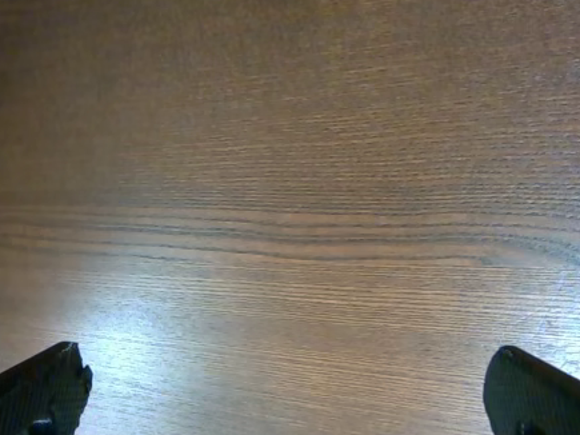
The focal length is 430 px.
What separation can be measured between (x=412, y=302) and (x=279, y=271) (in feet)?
0.27

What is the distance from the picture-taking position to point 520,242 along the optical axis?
22.0cm

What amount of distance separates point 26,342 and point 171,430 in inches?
5.90

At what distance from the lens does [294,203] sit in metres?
0.26

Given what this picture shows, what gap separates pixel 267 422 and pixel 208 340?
2.75 inches

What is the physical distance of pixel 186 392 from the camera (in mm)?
321

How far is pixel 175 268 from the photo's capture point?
29.6 cm

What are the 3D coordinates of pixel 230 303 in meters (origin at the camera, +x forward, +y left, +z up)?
(0.288, 0.040, -0.057)

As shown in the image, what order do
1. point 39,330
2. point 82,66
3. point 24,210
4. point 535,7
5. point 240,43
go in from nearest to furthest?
point 535,7, point 240,43, point 82,66, point 24,210, point 39,330

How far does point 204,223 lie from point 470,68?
176 mm

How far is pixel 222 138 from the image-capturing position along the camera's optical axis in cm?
26.0

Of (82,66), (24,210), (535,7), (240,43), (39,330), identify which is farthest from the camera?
(39,330)

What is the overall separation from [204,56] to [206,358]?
202 mm

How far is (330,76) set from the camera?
230 mm

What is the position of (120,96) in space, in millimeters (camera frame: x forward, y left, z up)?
(276, 110, 78)

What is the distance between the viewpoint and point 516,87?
0.667ft

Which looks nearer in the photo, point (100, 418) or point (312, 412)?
point (312, 412)

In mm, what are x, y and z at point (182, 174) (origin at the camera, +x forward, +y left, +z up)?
(275, 69, 28)

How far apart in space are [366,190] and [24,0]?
0.26 m

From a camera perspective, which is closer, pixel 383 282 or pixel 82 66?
pixel 383 282

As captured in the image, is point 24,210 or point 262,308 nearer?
point 262,308

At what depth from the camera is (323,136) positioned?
9.42 inches

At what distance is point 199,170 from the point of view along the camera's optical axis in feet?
0.89
